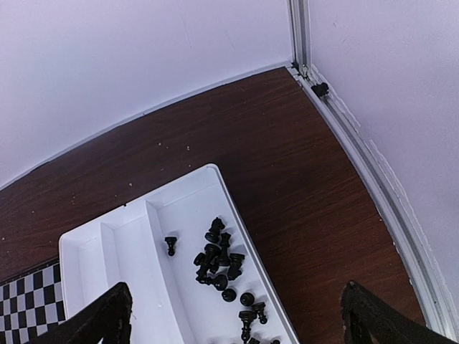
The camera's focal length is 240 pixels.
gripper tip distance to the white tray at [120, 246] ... 28 centimeters
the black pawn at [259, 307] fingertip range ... 16 centimeters
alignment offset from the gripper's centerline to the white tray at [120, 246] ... left 16 centimeters, down 14 centimeters
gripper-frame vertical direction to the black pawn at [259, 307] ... down
